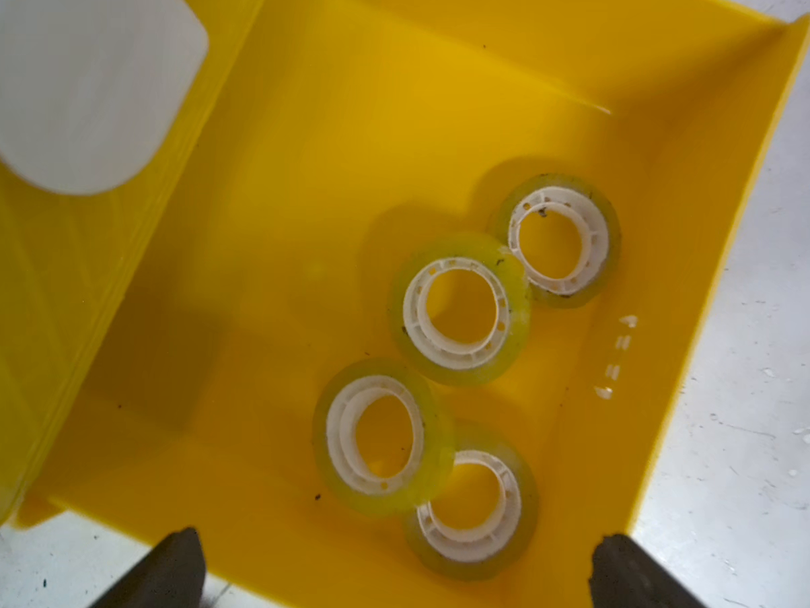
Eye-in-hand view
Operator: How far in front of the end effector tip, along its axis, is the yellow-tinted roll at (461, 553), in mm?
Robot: In the pointing direction, the distance still to close between the jaws and the yellow-tinted roll at (461, 553) is 41 millimetres.
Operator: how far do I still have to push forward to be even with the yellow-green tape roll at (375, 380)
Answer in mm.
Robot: The approach depth from the fingertips to the yellow-green tape roll at (375, 380) is about 65 millimetres.
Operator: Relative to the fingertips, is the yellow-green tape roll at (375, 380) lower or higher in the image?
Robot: The yellow-green tape roll at (375, 380) is higher in the image.
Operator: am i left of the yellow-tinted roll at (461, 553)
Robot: Yes.
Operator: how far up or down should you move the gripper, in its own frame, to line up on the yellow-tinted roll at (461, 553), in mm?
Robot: The gripper's vertical error to the yellow-tinted roll at (461, 553), expressed in its own frame, is 56 millimetres down.
